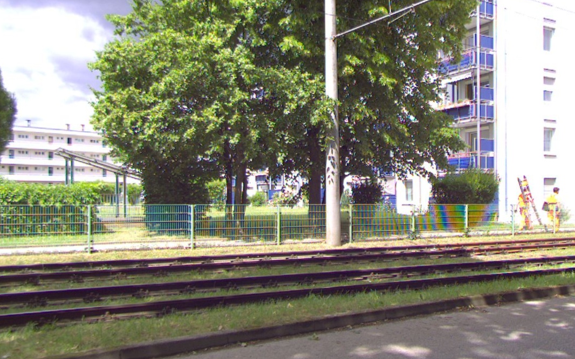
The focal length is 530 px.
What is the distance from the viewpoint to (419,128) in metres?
21.9

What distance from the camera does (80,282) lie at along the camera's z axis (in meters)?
8.79

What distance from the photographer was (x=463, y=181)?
23.1 metres

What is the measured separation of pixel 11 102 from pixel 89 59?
70.2 feet

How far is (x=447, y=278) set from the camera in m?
9.46

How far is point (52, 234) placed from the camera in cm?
1586

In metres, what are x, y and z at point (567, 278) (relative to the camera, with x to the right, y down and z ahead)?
(4.31, 1.46, 8.01)

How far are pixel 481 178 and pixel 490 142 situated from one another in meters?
6.48

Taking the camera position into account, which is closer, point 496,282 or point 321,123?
point 496,282

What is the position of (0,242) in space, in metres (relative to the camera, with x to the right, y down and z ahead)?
(-7.14, 1.52, 13.37)

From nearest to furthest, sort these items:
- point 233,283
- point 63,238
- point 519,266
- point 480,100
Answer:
1. point 233,283
2. point 519,266
3. point 63,238
4. point 480,100

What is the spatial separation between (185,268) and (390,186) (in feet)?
93.4

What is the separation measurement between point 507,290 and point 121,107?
1196 centimetres

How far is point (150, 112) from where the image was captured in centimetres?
1508

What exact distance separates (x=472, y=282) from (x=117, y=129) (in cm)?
1203

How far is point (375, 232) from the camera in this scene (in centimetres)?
1690

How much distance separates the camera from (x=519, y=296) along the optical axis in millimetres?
7209

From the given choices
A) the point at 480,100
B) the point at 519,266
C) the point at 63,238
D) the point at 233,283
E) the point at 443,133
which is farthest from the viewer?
the point at 480,100

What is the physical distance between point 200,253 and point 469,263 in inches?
240

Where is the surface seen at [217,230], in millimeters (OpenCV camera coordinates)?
(-2232, 1572, 16964)

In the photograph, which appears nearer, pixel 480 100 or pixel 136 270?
pixel 136 270

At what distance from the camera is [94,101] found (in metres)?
14.9

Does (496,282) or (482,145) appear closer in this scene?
(496,282)
